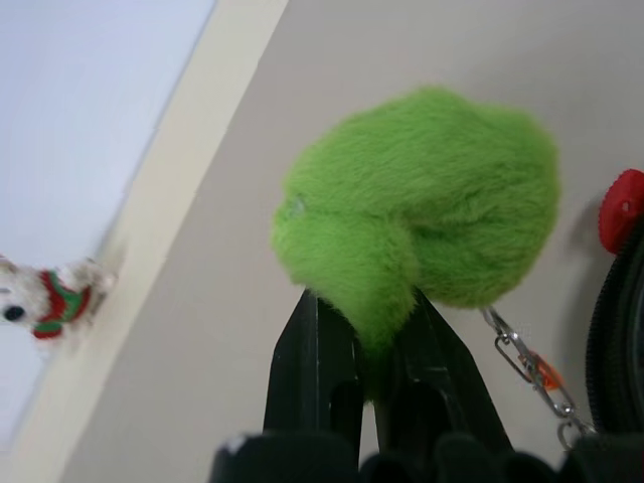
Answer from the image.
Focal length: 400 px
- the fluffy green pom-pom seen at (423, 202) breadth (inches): 2.1
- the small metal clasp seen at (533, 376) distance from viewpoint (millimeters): 128
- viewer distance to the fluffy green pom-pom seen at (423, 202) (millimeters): 69
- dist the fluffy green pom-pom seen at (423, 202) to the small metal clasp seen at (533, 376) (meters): 0.093
